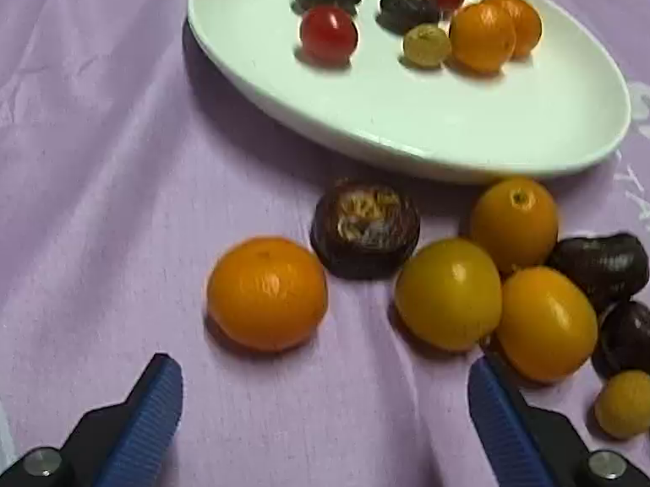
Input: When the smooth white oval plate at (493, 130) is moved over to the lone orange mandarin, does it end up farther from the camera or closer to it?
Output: closer
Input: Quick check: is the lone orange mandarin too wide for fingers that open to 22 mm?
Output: Yes
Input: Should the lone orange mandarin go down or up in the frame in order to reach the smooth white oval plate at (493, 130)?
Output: up
